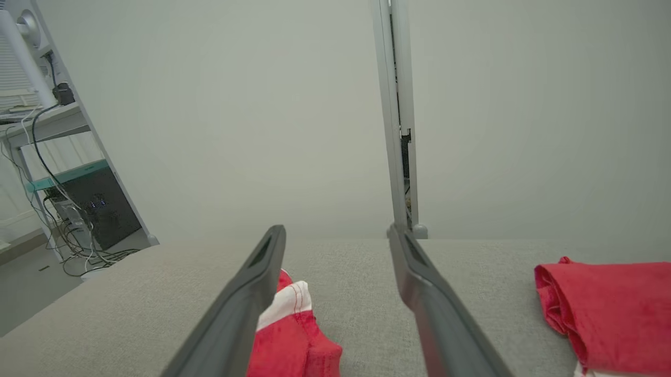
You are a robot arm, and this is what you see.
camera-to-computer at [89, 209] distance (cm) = 143
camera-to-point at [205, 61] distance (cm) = 66
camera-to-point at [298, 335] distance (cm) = 20
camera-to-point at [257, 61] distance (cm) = 63
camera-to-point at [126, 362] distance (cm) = 28
